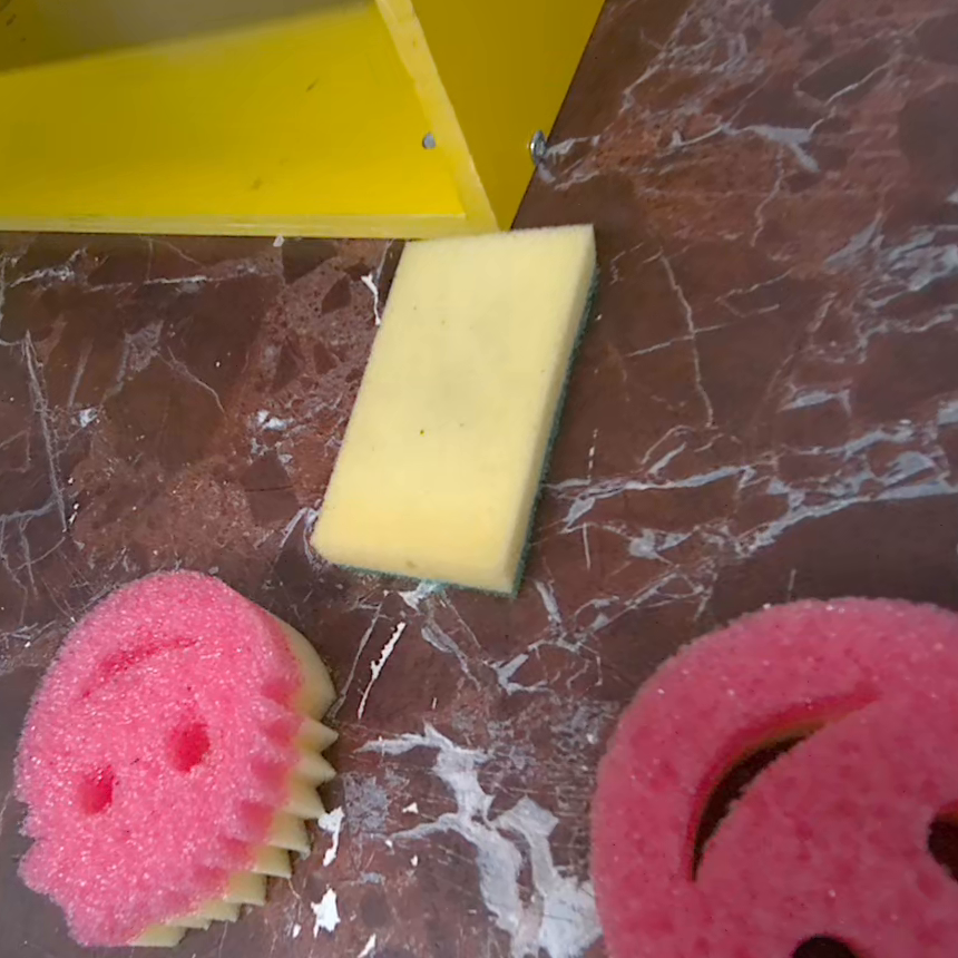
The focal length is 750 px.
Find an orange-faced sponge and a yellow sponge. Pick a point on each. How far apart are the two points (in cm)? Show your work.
Orange-faced sponge: pixel (175, 736), depth ≈ 22.7 cm
Yellow sponge: pixel (436, 477), depth ≈ 23.5 cm
Offset across the image ≈ 10.9 cm
Depth offset = 23.5 − 22.7 = 0.8 cm
Total distance = √(offset across the image² + depth offset²) = √(10.9² + 0.8²) = 10.9 cm
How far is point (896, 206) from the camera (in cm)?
22.1
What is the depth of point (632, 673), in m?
0.21
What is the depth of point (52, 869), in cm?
22.8
